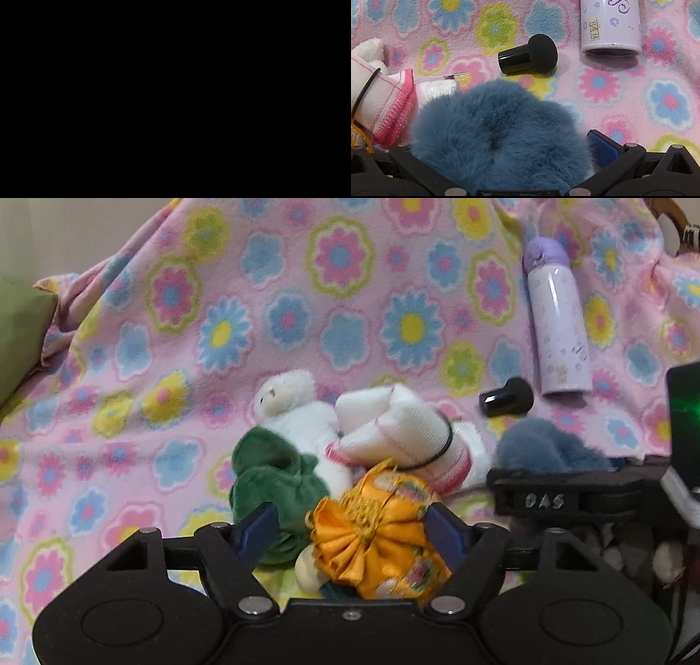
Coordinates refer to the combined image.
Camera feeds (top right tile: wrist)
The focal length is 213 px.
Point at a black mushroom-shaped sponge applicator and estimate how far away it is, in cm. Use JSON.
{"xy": [528, 58], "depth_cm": 19.6}
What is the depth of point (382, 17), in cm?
23.8
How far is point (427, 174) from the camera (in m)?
0.064
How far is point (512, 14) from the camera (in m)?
0.228
